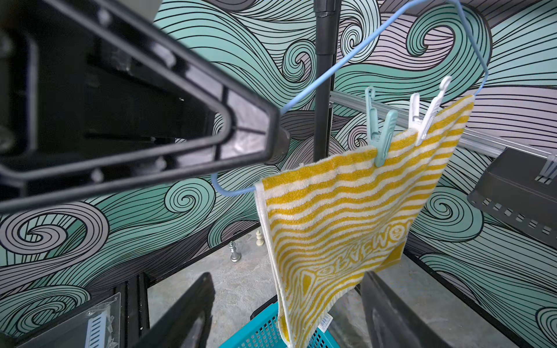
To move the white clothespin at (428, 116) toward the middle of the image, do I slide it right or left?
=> Left.
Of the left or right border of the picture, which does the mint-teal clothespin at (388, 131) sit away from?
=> Left.
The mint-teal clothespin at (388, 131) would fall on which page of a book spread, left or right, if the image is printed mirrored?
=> Left.
